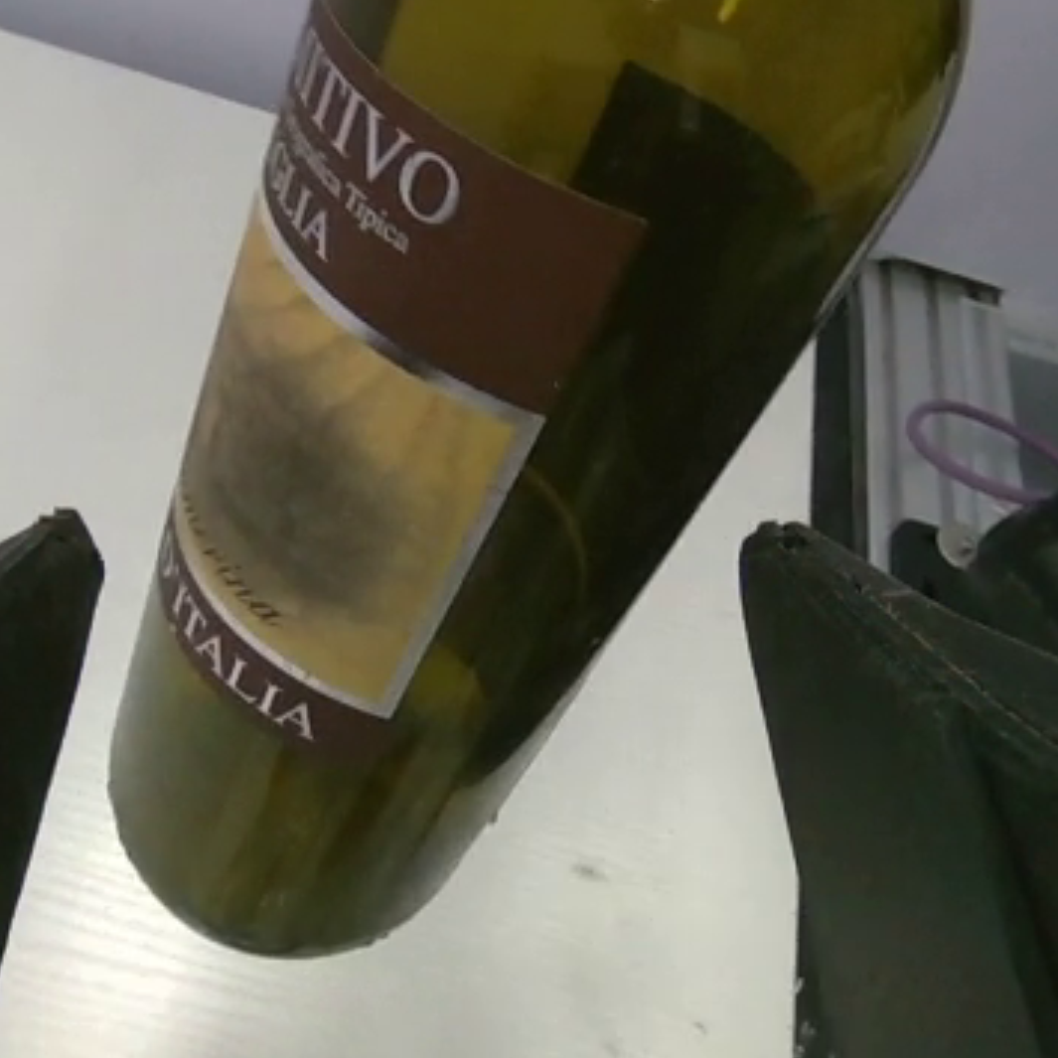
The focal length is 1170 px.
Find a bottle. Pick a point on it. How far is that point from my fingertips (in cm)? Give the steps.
Where the fingertips would meet: at (419, 555), depth ≈ 14.9 cm
Bottle: at (624, 78), depth ≈ 11.1 cm
Forward = object depth − fingertip depth = 11.1 − 14.9 = -3.8 cm
Right of the fingertips ≈ 2.1 cm
Down from the fingertips ≈ -5.0 cm
Total distance = √(forward² + right² + down²) = √((-3.8)² + 2.1² + (-5.0)²) = 6.6 cm
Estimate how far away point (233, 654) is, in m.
0.162
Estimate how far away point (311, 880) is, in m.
0.183
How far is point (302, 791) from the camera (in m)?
0.170
